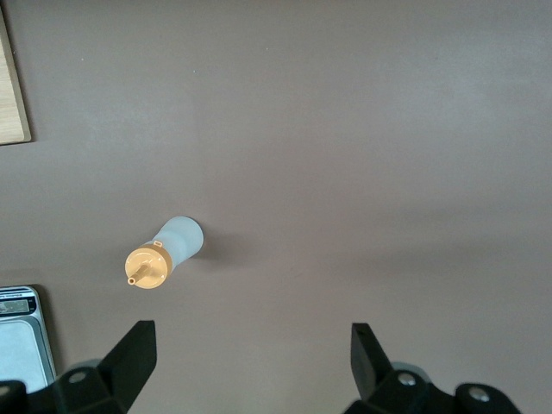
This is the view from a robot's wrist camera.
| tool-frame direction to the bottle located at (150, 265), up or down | Down. |
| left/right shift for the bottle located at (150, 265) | Left 5.6 inches. |
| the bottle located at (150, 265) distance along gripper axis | 9.4 inches. |
